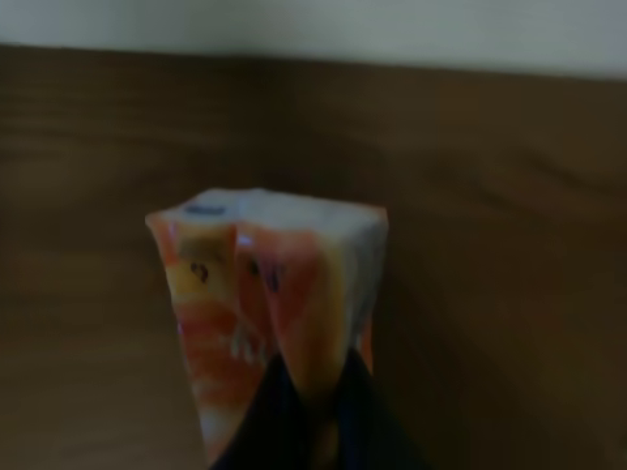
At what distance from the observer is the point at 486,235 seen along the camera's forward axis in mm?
274

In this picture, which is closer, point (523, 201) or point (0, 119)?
point (0, 119)

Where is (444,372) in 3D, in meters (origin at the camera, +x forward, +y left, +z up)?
(0.240, -0.074, -0.078)

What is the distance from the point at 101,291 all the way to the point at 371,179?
16.3cm

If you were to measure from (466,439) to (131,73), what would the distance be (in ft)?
0.913

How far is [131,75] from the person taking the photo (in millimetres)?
240

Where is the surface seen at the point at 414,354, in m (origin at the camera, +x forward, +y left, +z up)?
(0.238, -0.057, -0.067)

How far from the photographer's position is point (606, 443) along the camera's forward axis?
25.4cm

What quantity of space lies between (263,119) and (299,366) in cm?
20.3

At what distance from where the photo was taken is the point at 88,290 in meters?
0.204

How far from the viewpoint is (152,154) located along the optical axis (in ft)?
0.755

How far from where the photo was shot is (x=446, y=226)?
10.53 inches

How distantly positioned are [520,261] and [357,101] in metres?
0.149

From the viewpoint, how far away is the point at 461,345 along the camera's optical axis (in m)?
0.248

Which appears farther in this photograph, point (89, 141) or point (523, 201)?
point (523, 201)

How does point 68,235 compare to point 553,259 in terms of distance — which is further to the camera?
point 553,259

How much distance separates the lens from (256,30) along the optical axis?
0.798ft
